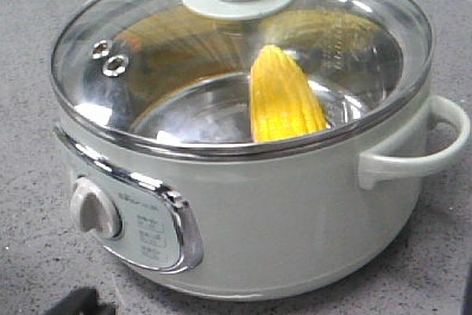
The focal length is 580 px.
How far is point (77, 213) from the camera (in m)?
0.334
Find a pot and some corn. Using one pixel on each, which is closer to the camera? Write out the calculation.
Pot: pixel (218, 214), depth ≈ 30.9 cm
Corn: pixel (285, 109), depth ≈ 38.8 cm
Depths: 30.9 < 38.8
Closer to the camera: pot
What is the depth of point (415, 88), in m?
0.324
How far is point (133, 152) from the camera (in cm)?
30.2
